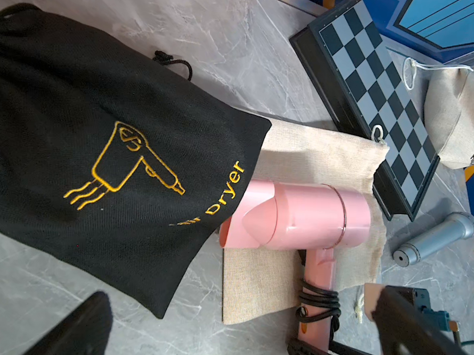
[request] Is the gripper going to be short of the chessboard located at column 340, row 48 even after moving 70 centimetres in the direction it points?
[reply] No
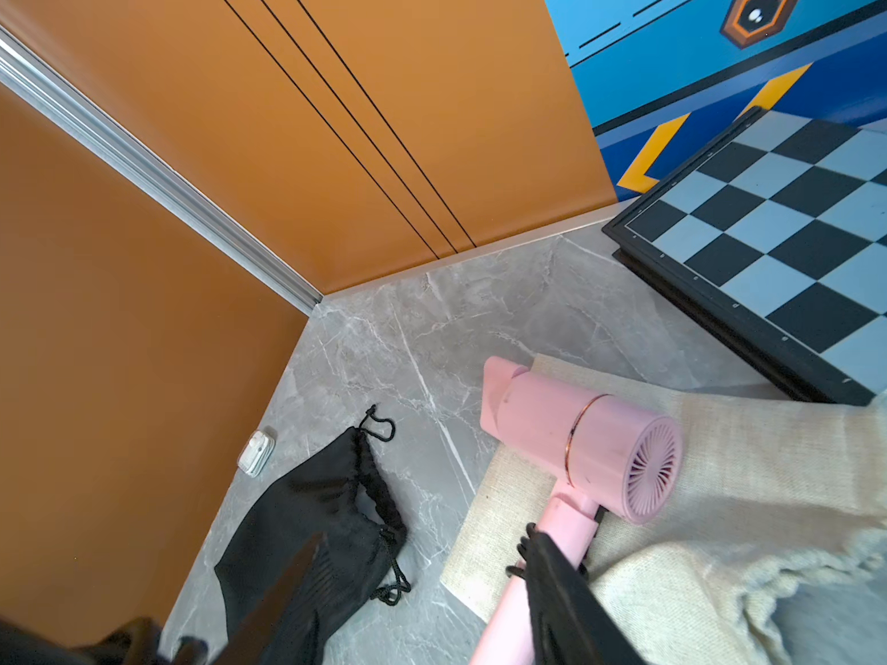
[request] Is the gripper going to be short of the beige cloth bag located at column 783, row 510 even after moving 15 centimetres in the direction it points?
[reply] No
